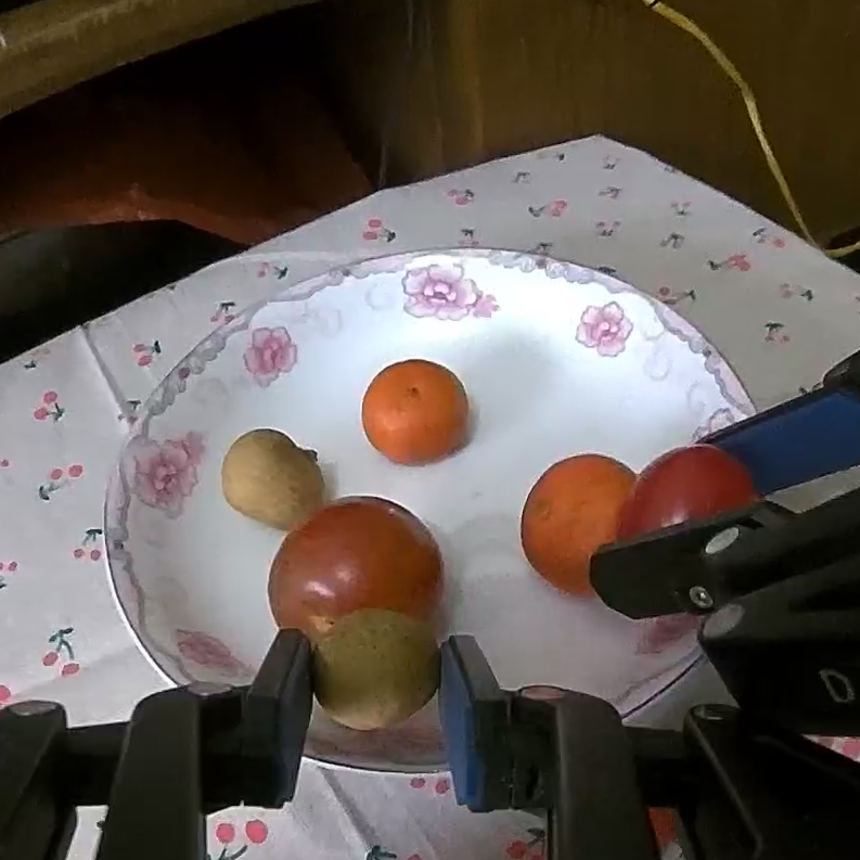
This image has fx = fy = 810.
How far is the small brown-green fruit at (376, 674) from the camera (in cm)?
15.7
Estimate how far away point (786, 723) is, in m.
0.09
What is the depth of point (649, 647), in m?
0.18
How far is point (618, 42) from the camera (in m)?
0.37
